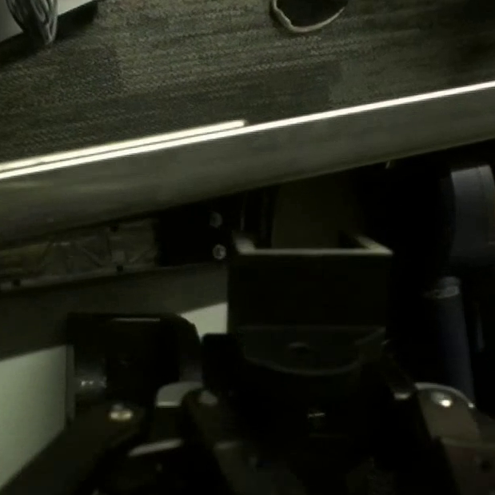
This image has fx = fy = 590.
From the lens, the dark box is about six inches away.
